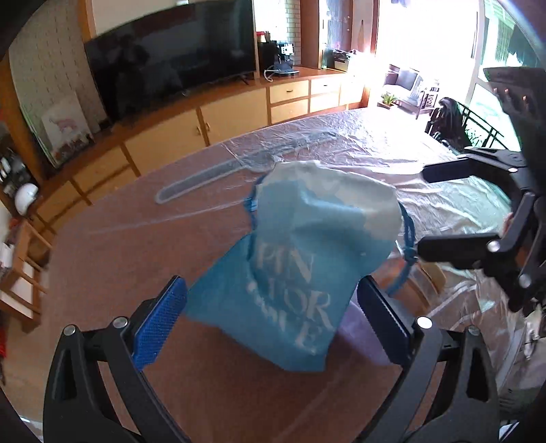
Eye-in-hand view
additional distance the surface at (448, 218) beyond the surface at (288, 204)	8.4 cm
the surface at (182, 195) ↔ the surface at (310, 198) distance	17.2 cm
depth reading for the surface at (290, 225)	9.8 cm
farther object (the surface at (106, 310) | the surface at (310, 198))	the surface at (106, 310)
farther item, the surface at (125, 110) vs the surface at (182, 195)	the surface at (125, 110)
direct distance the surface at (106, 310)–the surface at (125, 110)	154.1 cm
